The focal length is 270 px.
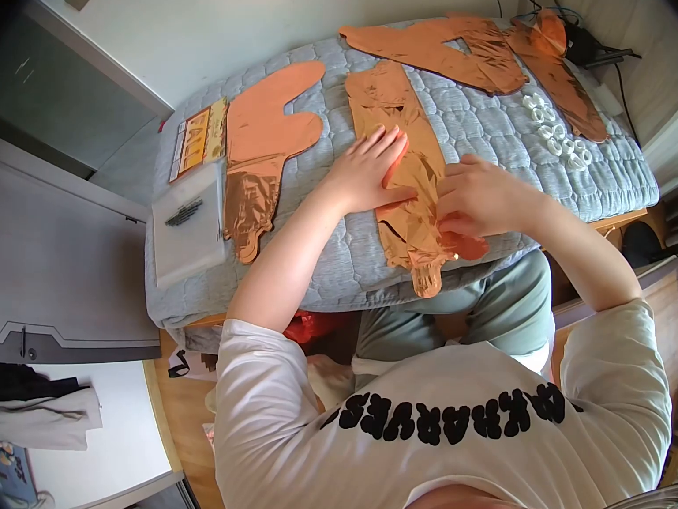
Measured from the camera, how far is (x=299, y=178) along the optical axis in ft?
1.43

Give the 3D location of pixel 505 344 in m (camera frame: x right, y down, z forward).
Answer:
(0.313, 0.166, 0.418)

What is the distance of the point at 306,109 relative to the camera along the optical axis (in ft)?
1.53

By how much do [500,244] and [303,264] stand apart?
0.931 feet

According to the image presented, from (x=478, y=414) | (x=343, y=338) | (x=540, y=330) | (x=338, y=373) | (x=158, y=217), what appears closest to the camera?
(x=478, y=414)

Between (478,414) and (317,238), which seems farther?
(317,238)

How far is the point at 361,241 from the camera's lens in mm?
388

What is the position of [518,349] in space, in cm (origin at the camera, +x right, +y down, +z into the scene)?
(34.1, 17.7, 40.9)

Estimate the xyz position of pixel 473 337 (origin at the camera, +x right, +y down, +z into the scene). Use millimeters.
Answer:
(271, 166, 480)

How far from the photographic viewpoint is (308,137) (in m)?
0.45

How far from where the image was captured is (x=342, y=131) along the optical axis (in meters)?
0.43

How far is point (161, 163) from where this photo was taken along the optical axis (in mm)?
546

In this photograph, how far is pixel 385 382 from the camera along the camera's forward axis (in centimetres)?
34.3

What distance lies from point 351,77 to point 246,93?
24.9 cm

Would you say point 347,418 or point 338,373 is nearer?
point 347,418

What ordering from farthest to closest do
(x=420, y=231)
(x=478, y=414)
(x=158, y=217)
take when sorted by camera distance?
1. (x=158, y=217)
2. (x=420, y=231)
3. (x=478, y=414)

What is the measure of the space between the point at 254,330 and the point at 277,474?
20.0cm

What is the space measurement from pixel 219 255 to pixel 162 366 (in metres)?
1.34

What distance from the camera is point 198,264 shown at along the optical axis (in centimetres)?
44.7

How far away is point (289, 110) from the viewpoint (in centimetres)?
47.5

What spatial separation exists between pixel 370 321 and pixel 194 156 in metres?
0.54

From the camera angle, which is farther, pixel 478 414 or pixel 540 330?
pixel 540 330

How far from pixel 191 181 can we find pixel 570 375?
2.464ft
